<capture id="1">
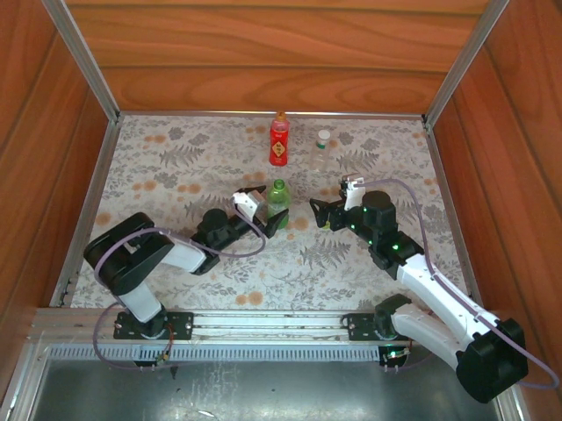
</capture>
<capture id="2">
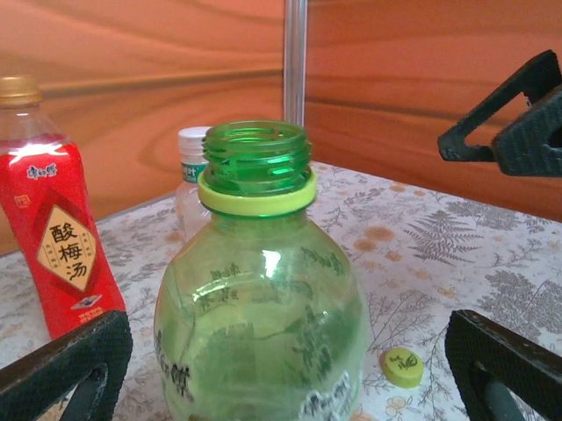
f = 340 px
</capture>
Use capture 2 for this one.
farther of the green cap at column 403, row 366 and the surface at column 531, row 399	The green cap at column 403, row 366
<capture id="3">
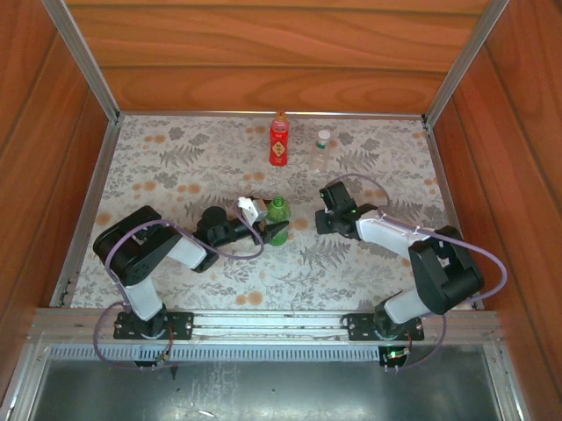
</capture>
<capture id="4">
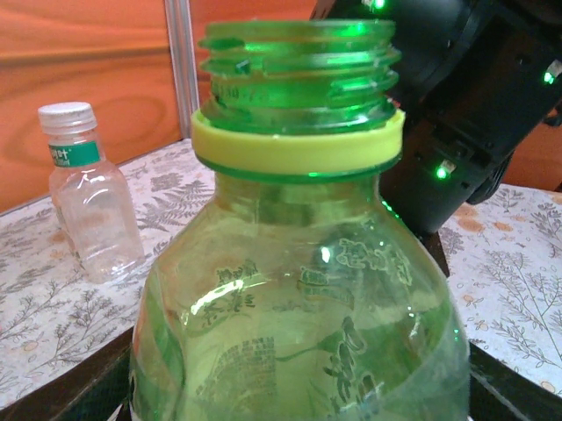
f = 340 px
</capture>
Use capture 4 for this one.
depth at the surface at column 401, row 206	18.8 centimeters
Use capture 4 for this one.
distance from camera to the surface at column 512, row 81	14.9 centimeters
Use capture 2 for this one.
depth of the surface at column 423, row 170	64.9 centimeters
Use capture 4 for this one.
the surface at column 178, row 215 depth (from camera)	44.8 centimeters
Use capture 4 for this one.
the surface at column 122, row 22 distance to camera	60.3 centimeters
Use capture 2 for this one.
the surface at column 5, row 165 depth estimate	22.0 centimeters
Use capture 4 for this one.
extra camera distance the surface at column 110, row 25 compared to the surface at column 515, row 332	31.0 centimeters
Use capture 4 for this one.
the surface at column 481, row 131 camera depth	16.2 centimeters
